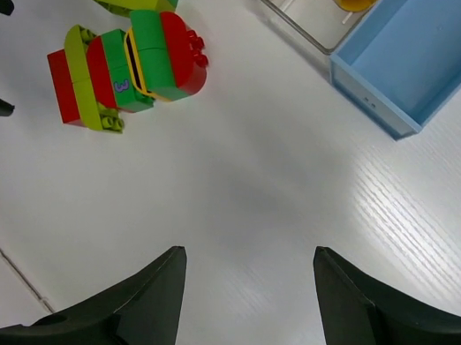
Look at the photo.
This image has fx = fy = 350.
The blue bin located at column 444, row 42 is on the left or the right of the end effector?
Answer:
Right
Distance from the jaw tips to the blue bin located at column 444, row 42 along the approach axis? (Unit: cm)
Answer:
18.6 centimetres
